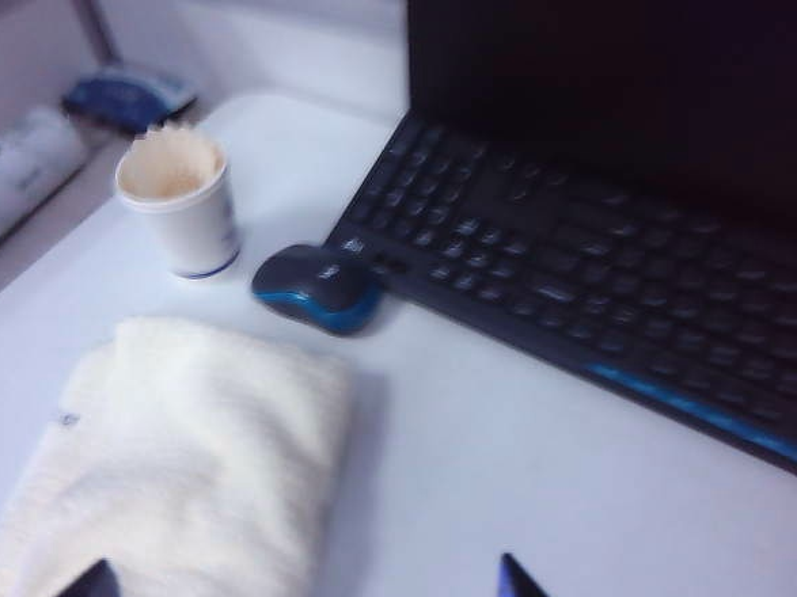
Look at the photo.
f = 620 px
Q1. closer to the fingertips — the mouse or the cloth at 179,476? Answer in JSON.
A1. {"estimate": "cloth"}

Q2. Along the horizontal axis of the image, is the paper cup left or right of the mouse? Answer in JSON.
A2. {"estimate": "left"}

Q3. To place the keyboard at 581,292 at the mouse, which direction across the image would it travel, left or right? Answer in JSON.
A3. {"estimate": "left"}

